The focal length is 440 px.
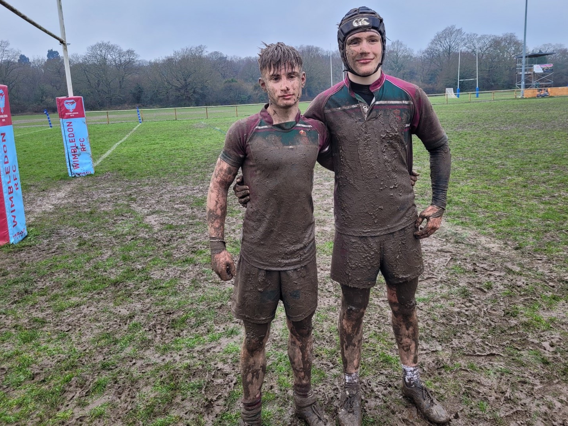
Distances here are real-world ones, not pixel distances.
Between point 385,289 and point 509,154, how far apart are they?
8.47 meters

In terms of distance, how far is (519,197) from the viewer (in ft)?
23.8

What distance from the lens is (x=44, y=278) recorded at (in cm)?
510

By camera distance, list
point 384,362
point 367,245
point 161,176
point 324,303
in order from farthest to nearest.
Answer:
point 161,176
point 324,303
point 384,362
point 367,245

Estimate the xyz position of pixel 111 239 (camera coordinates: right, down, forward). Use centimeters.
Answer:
(-245, 38, 639)

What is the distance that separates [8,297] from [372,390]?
383cm

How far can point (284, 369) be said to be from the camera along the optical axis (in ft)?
10.3

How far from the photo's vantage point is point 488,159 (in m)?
10.6

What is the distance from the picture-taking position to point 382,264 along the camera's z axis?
255 centimetres

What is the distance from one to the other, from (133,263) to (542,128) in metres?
15.0

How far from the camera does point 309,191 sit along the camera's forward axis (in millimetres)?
2354

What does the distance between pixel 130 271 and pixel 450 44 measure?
7813 centimetres

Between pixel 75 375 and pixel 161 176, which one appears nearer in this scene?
pixel 75 375

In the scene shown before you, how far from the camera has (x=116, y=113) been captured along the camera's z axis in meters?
42.0

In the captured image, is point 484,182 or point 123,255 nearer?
point 123,255

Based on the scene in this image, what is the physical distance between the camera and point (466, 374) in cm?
296

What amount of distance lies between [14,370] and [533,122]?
62.9 feet

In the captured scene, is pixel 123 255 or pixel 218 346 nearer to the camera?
pixel 218 346

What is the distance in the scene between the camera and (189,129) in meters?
24.4

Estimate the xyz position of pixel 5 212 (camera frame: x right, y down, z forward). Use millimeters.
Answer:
(-3772, -8, 6162)

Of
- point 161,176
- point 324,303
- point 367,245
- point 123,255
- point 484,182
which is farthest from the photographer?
point 161,176

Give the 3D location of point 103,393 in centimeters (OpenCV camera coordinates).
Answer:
(-120, 120, 299)

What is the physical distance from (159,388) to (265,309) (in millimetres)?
1162
